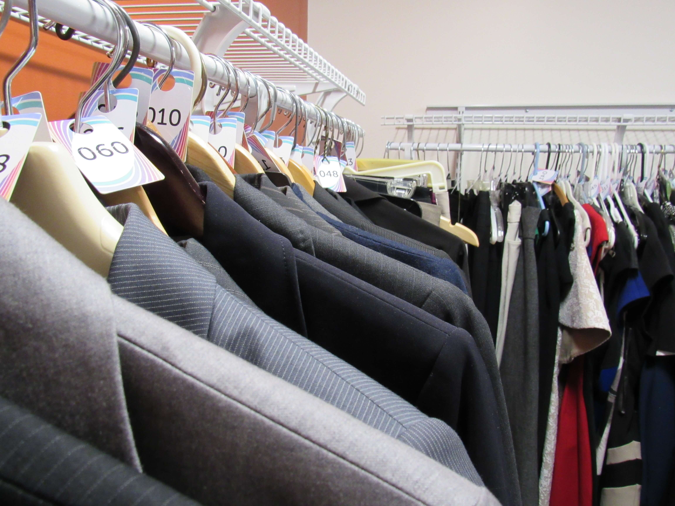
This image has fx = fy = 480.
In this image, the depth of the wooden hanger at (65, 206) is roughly 357 mm.
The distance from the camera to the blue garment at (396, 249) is 579 mm.
